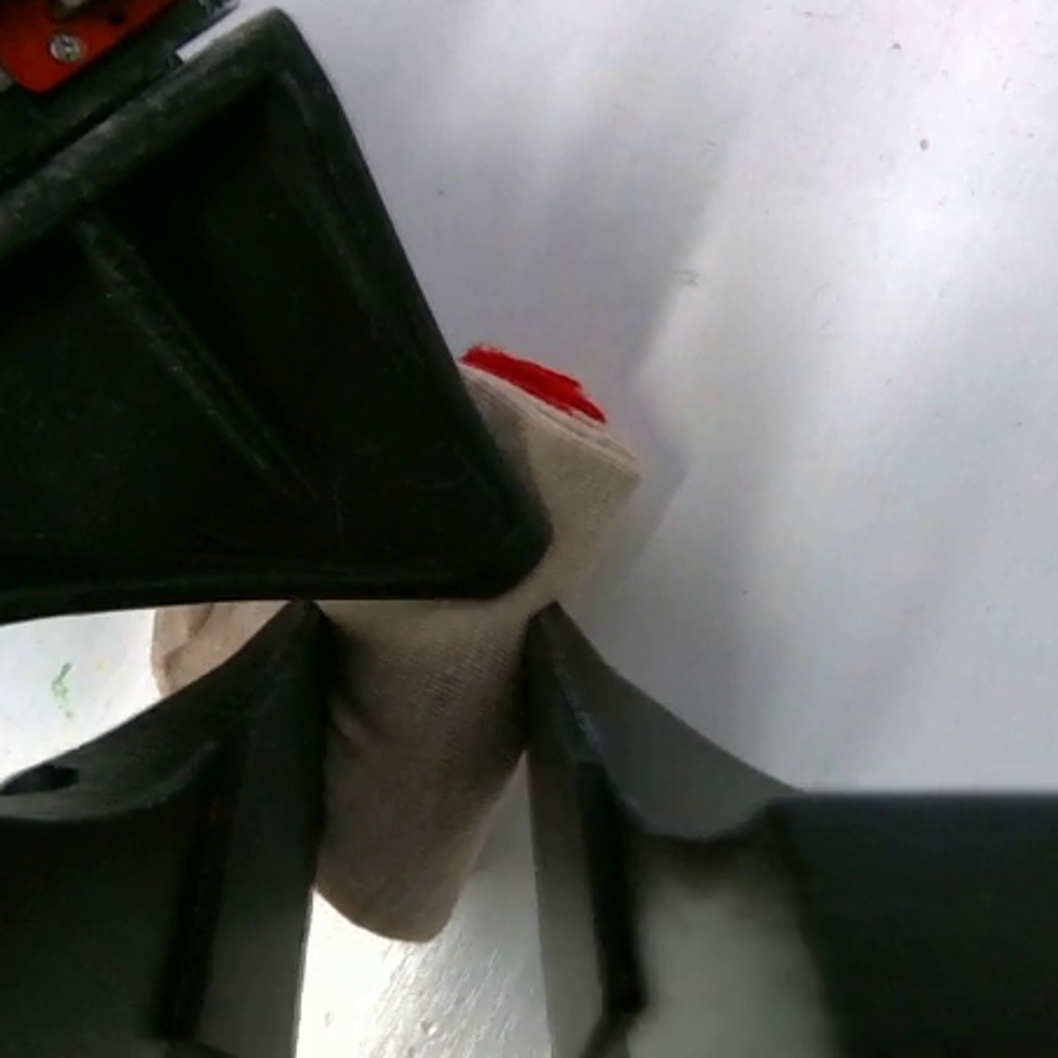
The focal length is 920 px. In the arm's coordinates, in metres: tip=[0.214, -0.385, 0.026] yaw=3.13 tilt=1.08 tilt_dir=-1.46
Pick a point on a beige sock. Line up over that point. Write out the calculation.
Beige sock: pixel (428, 713)
Spot straight below the gripper: (432, 612)
Gap right in the image ≈ 0.005 m
Gap up in the image ≈ -0.016 m
Image right, in the arm's axes = (cos(yaw), sin(yaw)) = (cos(3.13), sin(3.13)) = (-1.000, 0.012)
Image up, in the arm's axes = (-sin(yaw), cos(yaw)) = (-0.012, -1.000)
Move = gap right * image right + gap up * image up = 0.005 * (-1.000, 0.012) + (-0.016) * (-0.012, -1.000) = (-0.005, 0.016) m
Target = tip + move = (0.214, -0.385) + (-0.005, 0.016) = (0.209, -0.369) m
Distance to move = sqrt((-0.005)^2 + 0.016^2) = 0.017 m
Lined up to begin with (within 0.02 m)? 0.017 < 0.02, so yes
